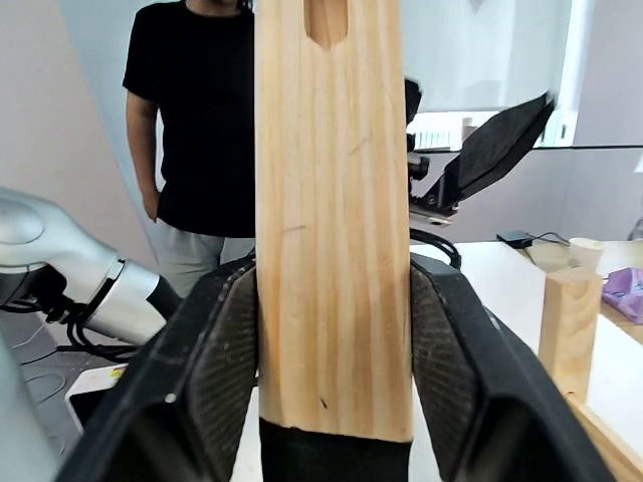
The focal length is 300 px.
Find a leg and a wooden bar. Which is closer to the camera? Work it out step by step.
Leg: at (188, 255), depth ≈ 95.6 cm
Wooden bar: at (332, 140), depth ≈ 8.3 cm
Depths: 8.3 < 95.6
Answer: wooden bar
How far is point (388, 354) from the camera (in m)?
0.081
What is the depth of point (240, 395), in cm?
7.2
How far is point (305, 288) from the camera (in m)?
0.082
